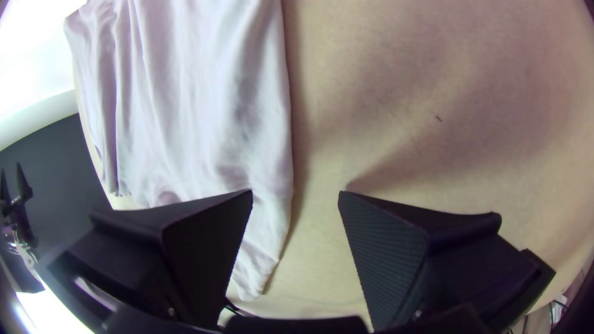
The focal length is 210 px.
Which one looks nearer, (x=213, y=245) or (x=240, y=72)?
(x=213, y=245)

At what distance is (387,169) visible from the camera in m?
0.101

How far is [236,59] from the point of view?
0.114m

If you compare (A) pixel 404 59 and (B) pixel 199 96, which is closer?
(A) pixel 404 59

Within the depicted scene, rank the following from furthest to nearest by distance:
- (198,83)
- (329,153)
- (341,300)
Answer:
(341,300), (198,83), (329,153)

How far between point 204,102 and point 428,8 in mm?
144

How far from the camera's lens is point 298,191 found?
0.422 feet

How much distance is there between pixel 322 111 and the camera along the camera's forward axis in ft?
0.346

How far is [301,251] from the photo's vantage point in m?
0.148

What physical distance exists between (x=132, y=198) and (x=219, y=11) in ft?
1.260

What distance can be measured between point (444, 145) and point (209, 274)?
0.114 metres

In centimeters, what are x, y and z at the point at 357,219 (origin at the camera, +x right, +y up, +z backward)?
(2.6, -3.4, -8.4)

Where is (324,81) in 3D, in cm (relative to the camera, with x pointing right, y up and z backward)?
(1.4, 2.9, -9.9)

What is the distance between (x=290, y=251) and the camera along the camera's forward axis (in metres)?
0.154

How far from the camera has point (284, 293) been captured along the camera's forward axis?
18.8 centimetres

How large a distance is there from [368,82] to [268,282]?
0.703 ft

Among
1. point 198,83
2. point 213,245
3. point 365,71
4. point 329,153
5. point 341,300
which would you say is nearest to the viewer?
point 213,245

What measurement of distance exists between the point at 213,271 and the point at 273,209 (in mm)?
81

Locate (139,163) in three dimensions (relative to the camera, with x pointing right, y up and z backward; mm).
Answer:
(-213, -31, -232)

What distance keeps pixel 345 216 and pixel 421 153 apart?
0.159 ft

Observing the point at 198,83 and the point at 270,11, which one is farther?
the point at 198,83

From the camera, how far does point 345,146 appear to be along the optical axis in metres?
0.106

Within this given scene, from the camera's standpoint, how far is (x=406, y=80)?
83 mm
